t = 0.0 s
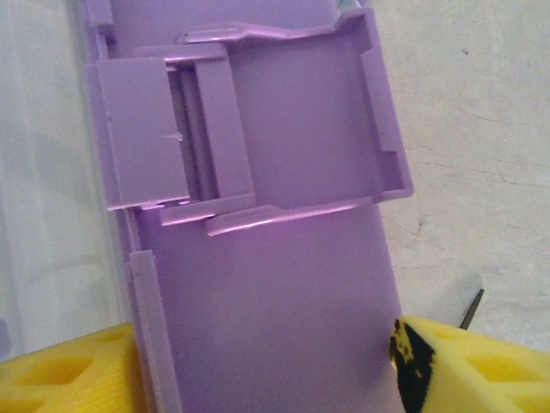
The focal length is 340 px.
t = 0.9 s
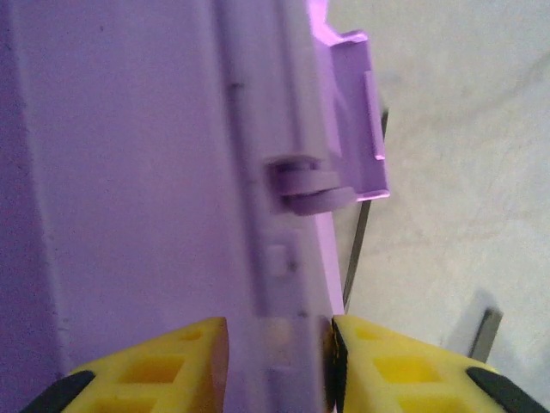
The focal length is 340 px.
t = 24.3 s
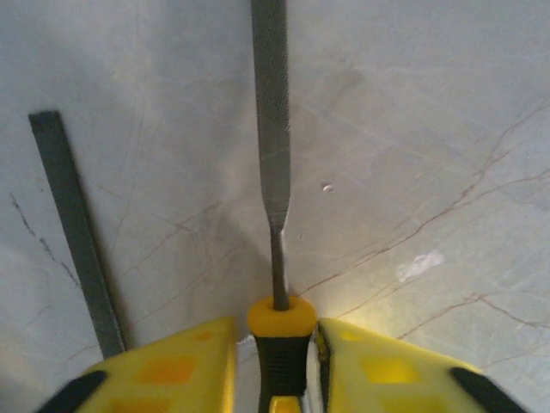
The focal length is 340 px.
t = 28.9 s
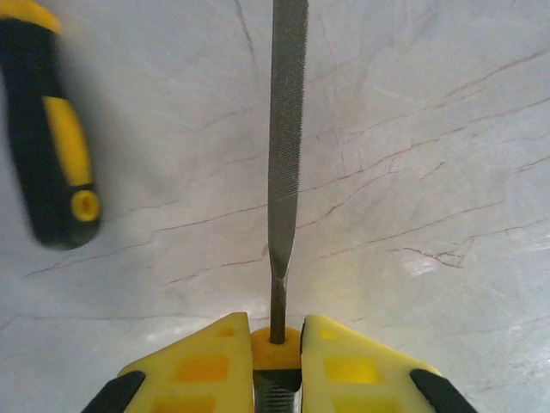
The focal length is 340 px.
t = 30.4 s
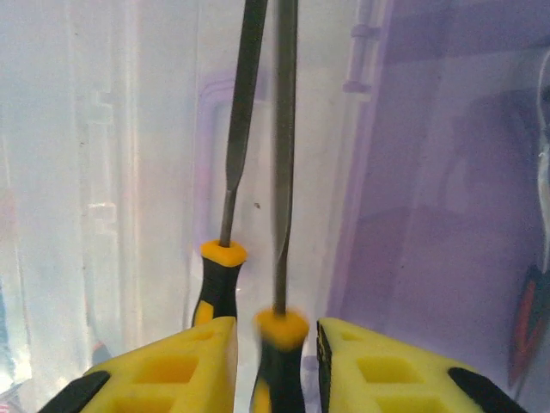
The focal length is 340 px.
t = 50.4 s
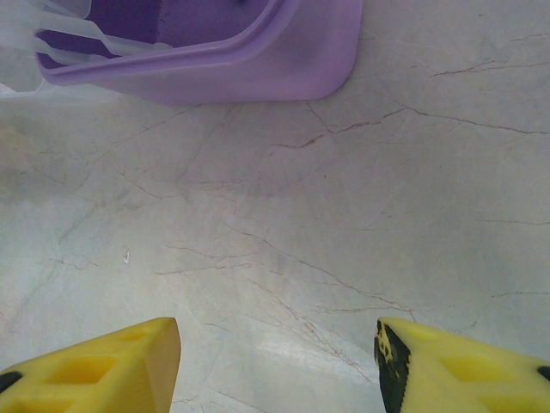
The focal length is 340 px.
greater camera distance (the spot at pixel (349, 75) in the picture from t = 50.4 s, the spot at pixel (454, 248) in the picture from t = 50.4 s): spot at pixel (349, 75) in the picture from t = 50.4 s
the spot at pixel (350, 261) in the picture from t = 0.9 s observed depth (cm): 15
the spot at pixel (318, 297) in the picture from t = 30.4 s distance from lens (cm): 20
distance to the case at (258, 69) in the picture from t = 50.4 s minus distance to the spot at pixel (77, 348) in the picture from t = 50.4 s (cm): 4
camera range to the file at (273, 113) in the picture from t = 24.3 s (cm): 8
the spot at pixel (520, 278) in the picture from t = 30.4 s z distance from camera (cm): 14
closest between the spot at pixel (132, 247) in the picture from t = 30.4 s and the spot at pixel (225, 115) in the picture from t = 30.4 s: spot at pixel (225, 115) in the picture from t = 30.4 s
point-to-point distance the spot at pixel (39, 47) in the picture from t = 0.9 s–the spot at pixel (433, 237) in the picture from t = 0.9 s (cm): 21
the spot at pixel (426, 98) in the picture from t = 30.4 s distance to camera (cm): 15
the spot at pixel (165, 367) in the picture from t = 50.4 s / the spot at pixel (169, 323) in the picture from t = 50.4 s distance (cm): 1
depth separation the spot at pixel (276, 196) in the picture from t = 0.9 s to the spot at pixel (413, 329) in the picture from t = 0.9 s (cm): 7
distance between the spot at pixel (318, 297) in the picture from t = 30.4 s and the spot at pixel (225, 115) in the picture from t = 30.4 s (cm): 13
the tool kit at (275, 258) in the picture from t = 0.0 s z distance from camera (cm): 9
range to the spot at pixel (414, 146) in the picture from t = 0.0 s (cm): 23
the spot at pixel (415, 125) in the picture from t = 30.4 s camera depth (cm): 15
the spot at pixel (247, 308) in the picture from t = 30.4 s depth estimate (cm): 23
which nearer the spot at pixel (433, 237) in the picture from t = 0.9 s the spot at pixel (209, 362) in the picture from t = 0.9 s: spot at pixel (209, 362) in the picture from t = 0.9 s
